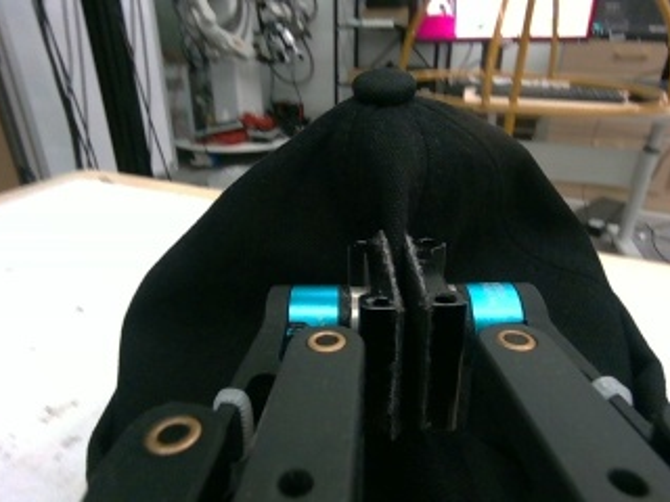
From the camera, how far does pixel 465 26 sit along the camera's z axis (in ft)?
5.173

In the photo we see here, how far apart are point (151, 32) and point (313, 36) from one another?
135.1 centimetres

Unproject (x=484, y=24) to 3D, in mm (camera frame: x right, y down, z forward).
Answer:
(520, -789, 1558)

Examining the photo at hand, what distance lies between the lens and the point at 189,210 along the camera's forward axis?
0.574 metres

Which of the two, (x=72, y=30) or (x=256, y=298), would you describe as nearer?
(x=256, y=298)

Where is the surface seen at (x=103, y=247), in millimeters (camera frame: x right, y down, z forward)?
(-242, -3, 480)

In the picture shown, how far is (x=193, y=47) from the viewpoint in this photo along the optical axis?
2814 millimetres

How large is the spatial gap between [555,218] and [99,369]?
298 millimetres

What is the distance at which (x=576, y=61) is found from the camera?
7.023 ft

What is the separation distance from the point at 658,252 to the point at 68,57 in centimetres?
224.8

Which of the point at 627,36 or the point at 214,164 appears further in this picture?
the point at 214,164

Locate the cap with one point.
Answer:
(373, 210)

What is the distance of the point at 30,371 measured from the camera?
0.312m

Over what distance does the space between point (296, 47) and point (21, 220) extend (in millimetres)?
2737

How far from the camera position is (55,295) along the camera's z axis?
396 millimetres

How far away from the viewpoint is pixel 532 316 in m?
0.082

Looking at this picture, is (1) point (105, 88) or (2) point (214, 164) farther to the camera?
(2) point (214, 164)

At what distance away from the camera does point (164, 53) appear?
288.0 cm
